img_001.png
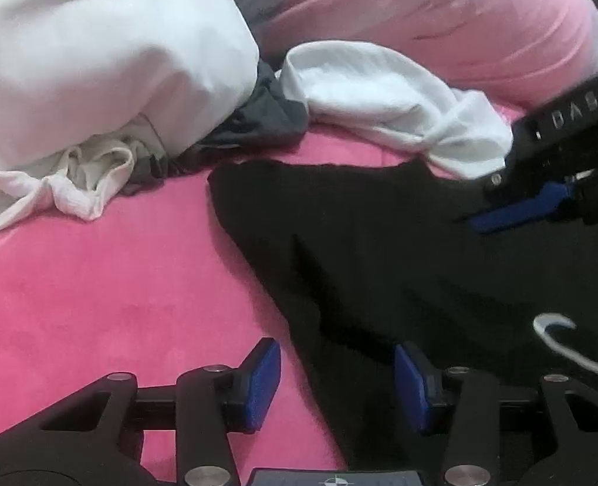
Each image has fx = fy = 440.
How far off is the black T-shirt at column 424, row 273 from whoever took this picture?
25.2 centimetres
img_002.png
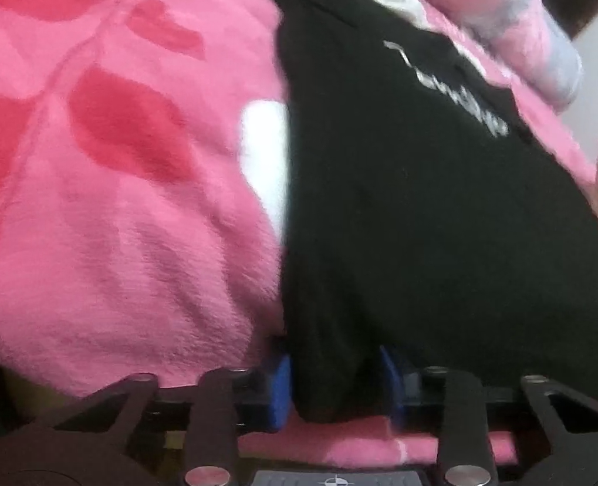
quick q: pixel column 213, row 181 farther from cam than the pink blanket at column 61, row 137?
yes
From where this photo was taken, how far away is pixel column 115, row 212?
11.6 centimetres
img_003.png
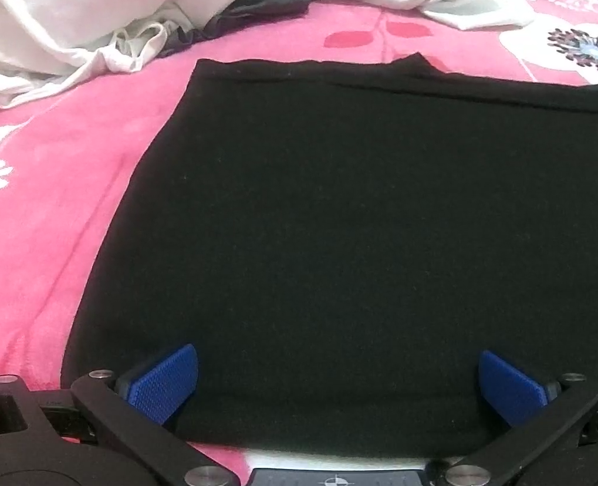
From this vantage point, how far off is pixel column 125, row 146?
25.5 centimetres
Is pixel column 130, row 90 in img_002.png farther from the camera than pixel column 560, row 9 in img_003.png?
no
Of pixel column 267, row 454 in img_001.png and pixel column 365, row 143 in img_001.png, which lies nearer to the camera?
pixel column 267, row 454 in img_001.png
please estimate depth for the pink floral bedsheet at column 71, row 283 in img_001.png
20.4 centimetres
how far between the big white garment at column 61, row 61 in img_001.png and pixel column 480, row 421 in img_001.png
26.6 centimetres
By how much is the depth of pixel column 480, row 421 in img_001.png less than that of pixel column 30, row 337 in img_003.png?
7.7 centimetres
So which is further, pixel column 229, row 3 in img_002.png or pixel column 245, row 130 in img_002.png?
pixel column 229, row 3 in img_002.png
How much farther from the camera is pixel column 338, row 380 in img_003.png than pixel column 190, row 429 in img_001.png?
6.3 centimetres
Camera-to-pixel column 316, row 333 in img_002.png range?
13.2 centimetres
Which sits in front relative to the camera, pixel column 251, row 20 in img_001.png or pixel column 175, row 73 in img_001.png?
pixel column 175, row 73 in img_001.png
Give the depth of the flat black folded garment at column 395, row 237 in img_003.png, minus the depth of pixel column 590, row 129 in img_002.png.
-148.0 centimetres
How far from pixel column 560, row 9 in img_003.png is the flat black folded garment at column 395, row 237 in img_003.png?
57.1 centimetres
